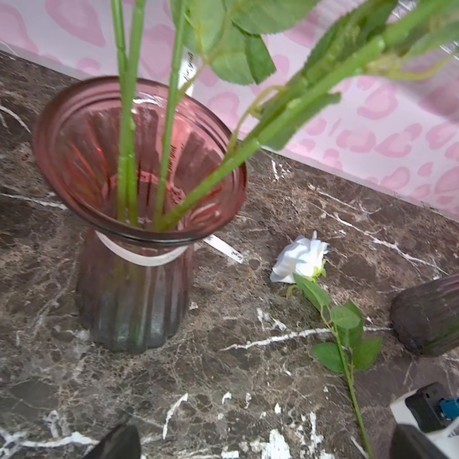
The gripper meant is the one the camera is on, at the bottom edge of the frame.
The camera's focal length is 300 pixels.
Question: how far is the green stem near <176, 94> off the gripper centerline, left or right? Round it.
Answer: 5 centimeters left or so.

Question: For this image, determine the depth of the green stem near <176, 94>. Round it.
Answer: About 16 centimeters from the camera.

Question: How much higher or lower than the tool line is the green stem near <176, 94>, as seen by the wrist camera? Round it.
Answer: Offset is 9 centimeters up.

